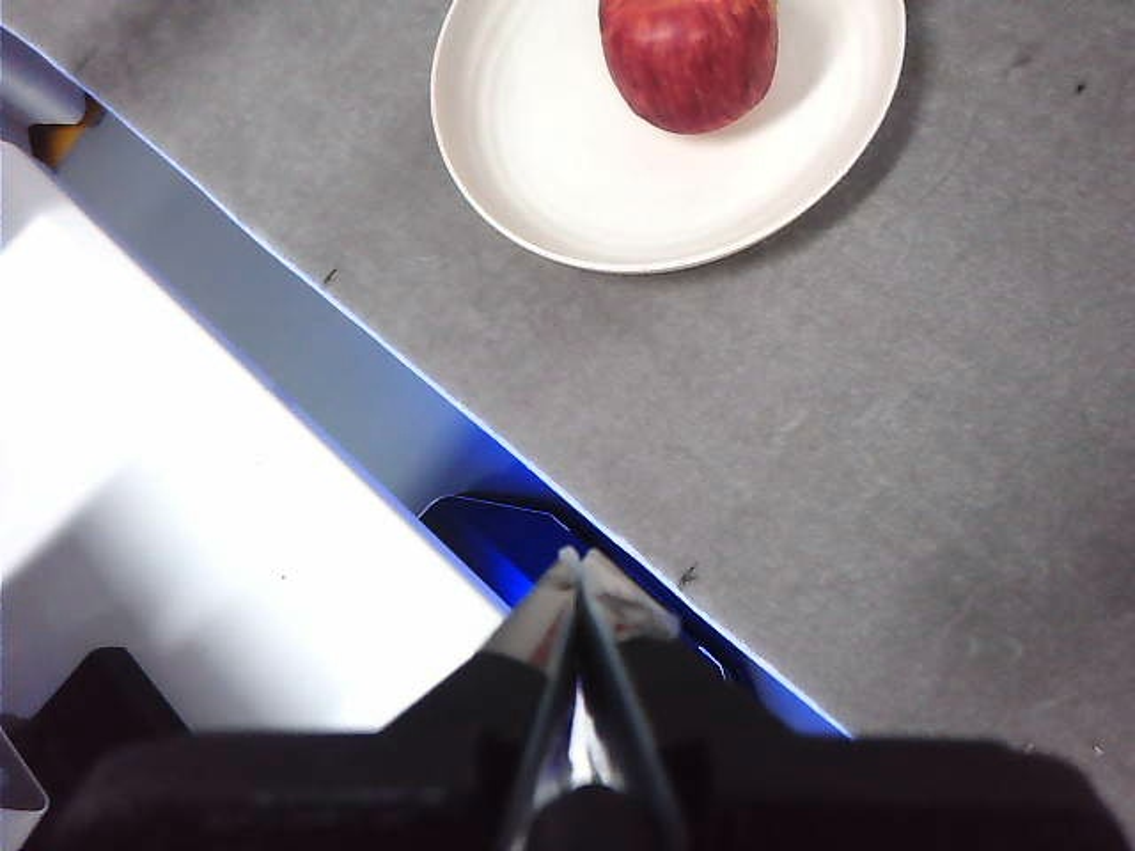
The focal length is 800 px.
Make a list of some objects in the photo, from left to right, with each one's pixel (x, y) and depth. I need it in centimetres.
- white plate: [532, 126]; 37.4 cm
- red apple: [683, 66]; 29.8 cm

